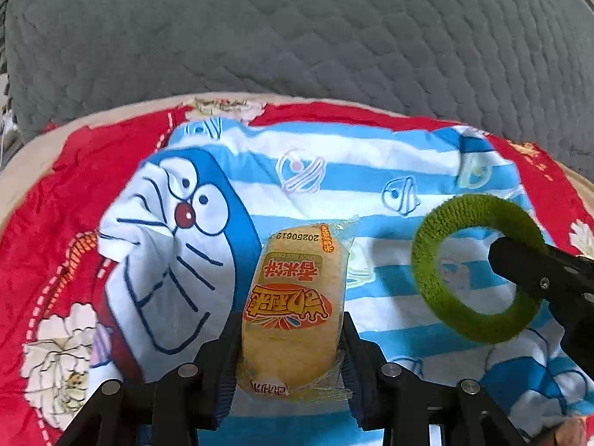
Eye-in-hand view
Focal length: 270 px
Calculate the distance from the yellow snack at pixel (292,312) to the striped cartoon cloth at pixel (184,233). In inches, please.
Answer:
Around 4.3 inches
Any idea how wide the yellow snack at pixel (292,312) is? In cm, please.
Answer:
Around 3.8 centimetres
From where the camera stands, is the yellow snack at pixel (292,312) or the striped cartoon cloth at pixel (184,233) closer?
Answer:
The yellow snack
